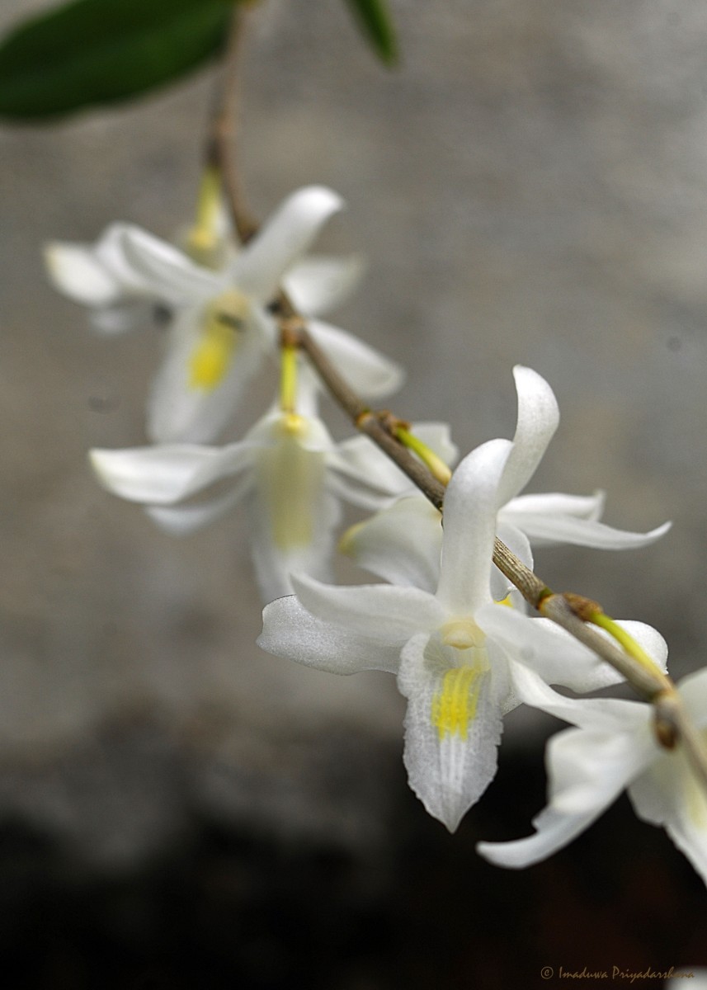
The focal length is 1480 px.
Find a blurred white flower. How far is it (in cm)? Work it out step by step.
Position in the image: (222, 311)
Edges: (55, 284), (400, 370)
Apparent size = sqrt((400 - 55)**2 + (370 - 284)**2) = 356 px
Physical size ~ 5.0 cm
Distance = focal length * physical size / apparent size = 1480 * 5.0 / 356 = 20.8 cm
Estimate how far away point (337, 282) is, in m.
0.245
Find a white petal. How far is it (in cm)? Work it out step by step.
Position in the image: (448, 728)
Edges: (435, 638), (454, 831)
Apparent size = sqrt((454 - 435)**2 + (831 - 638)**2) = 194 px
Physical size ~ 1.9 cm
Distance = focal length * physical size / apparent size = 1480 * 1.9 / 194 = 14.5 cm
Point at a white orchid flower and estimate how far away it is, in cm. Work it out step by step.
Position in the image: (440, 644)
Edges: (454, 828), (460, 464)
Apparent size = sqrt((460 - 454)**2 + (828 - 464)**2) = 364 px
Physical size ~ 3.6 cm
Distance = focal length * physical size / apparent size = 1480 * 3.6 / 364 = 14.6 cm
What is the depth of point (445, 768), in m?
0.145
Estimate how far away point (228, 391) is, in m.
0.210
